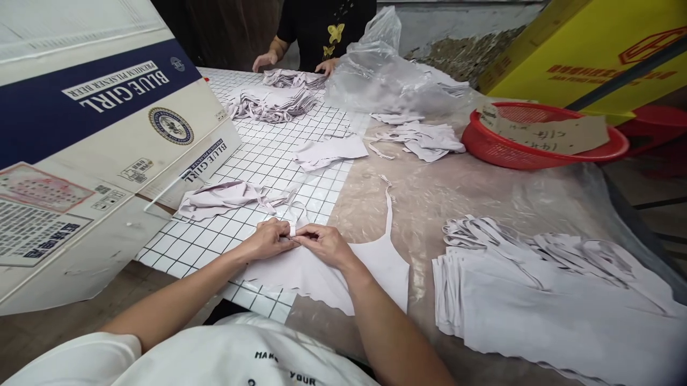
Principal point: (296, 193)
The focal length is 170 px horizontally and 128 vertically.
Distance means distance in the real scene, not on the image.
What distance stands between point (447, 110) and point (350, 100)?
13.69 inches

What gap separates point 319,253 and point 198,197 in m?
0.318

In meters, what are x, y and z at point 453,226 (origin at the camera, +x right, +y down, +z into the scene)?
(0.333, 0.094, 0.363)

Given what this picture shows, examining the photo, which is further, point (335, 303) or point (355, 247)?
point (355, 247)

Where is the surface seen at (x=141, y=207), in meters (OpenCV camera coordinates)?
(-0.306, 0.037, 0.336)

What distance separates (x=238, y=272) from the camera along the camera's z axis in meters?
0.332

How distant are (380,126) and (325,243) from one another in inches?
23.50

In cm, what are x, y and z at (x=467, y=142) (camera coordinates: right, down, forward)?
(51.2, -20.5, 51.2)

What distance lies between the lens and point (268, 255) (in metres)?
0.302

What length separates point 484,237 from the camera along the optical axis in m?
0.306

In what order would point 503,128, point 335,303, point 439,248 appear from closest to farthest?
1. point 335,303
2. point 439,248
3. point 503,128

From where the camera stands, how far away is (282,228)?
1.114 feet

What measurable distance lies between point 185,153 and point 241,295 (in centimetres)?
40.6

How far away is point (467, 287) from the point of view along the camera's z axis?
0.831ft

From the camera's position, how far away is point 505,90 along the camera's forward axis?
1.009 meters

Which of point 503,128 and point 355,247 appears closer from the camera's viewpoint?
point 355,247

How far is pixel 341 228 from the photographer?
0.388 metres

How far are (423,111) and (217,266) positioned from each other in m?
0.890

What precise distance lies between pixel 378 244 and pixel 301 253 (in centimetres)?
16.7

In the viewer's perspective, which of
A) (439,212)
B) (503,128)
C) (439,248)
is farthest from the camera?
(503,128)

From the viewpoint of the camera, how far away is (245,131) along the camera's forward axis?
630 mm

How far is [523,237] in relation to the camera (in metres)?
0.354

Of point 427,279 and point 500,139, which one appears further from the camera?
point 500,139
